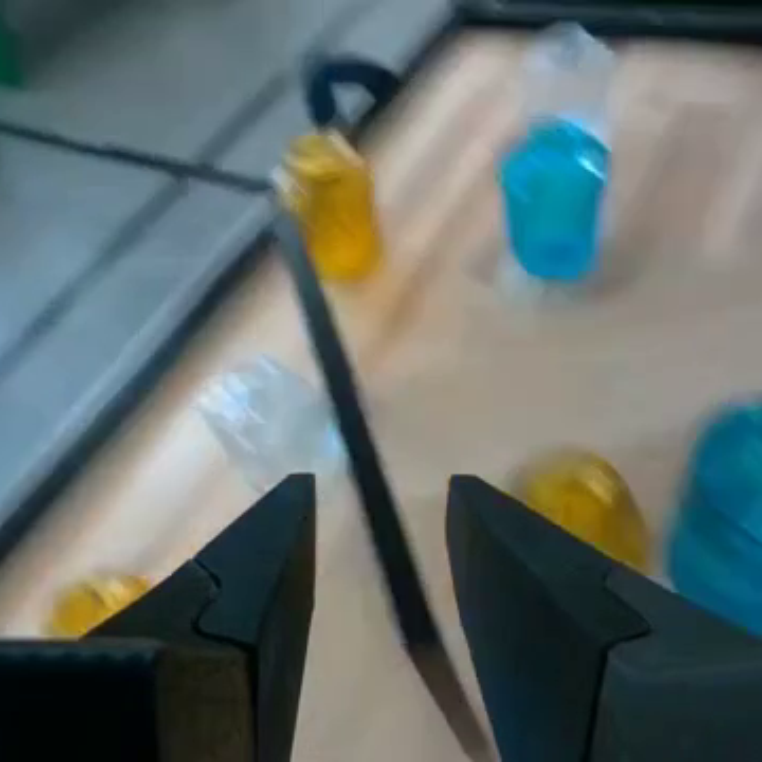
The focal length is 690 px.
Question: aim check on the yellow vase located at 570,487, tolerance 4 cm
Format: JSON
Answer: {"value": false}

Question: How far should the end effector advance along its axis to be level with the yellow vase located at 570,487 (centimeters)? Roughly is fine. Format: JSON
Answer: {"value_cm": 11}

